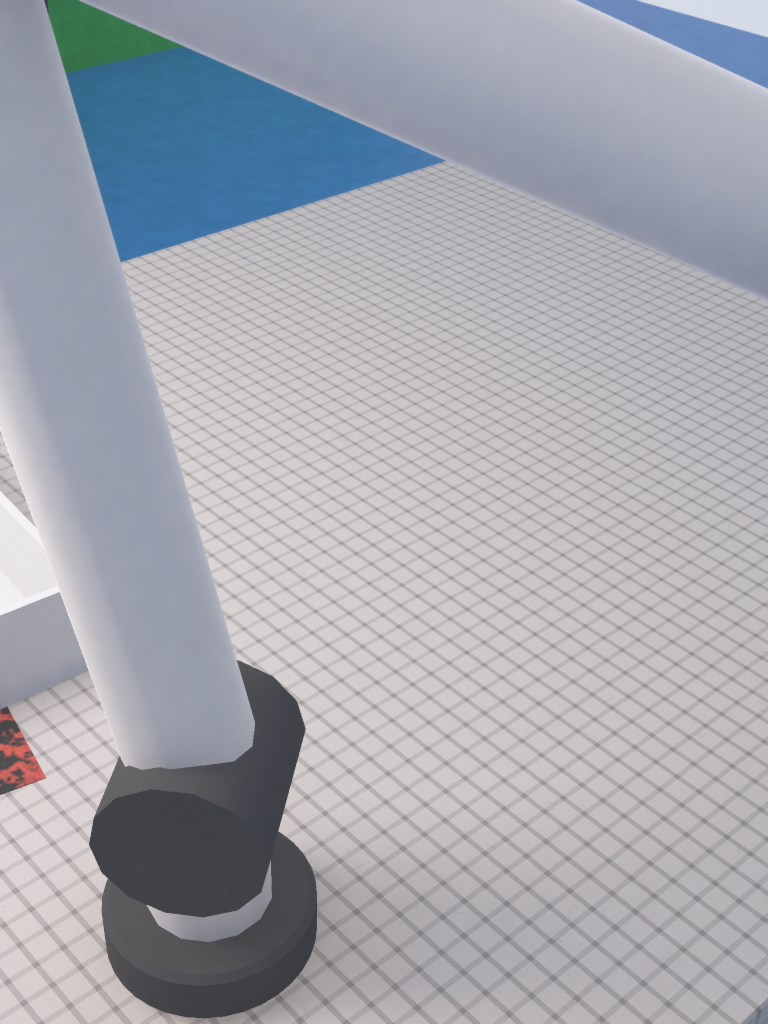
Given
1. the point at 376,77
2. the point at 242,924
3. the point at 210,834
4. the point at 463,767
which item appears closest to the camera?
the point at 376,77

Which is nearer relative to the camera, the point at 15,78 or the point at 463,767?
the point at 15,78

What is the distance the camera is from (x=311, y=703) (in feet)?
3.102

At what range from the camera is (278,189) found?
3823 mm

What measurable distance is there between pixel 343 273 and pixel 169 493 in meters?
0.924

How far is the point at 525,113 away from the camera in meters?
0.481

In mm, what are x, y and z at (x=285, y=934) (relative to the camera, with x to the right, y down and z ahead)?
(-52, 224, 746)

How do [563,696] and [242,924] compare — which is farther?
[563,696]

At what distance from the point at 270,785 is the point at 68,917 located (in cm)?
18.4

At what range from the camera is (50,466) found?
1.903ft

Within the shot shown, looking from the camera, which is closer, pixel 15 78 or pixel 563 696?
pixel 15 78

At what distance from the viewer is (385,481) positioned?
1.170 m

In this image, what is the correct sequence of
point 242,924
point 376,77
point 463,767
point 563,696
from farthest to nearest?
1. point 563,696
2. point 463,767
3. point 242,924
4. point 376,77

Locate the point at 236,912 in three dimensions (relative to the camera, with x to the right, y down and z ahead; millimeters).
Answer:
(-77, 209, 734)

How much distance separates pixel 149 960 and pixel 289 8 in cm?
48.7

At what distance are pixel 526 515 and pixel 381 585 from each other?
5.96 inches

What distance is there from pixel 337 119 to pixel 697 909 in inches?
148.80

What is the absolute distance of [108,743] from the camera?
909 mm

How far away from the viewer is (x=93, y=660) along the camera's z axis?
25.43 inches

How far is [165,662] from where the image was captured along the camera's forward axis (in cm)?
63.8

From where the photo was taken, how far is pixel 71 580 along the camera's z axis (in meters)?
0.616

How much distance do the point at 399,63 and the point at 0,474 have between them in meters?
0.771

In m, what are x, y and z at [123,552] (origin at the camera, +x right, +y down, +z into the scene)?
(-0.112, 0.017, 0.604)
